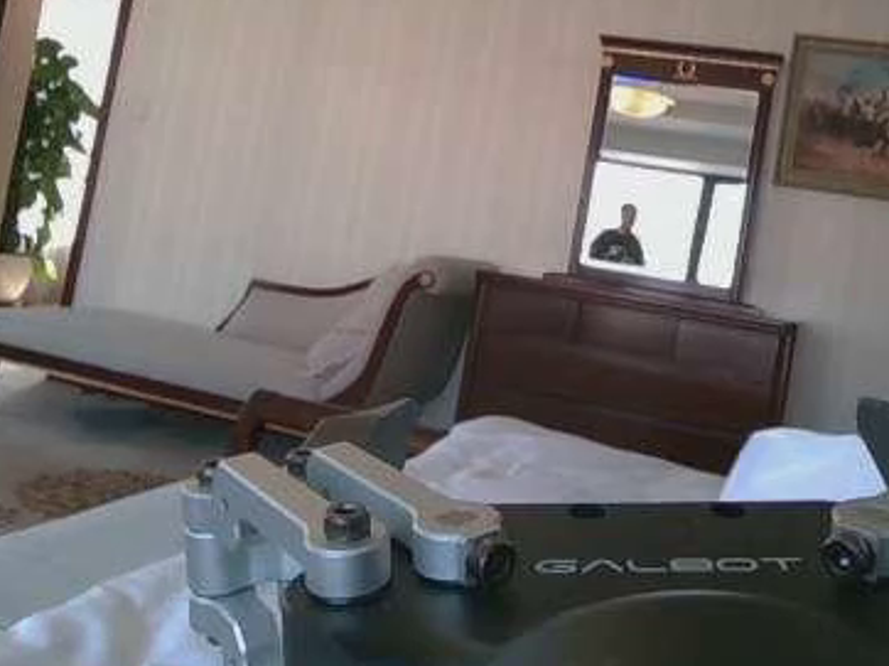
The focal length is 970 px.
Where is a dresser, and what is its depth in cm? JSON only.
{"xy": [629, 364], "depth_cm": 340.7}
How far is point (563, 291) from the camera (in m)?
3.49
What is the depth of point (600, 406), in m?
3.42
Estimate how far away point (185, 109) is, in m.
4.45
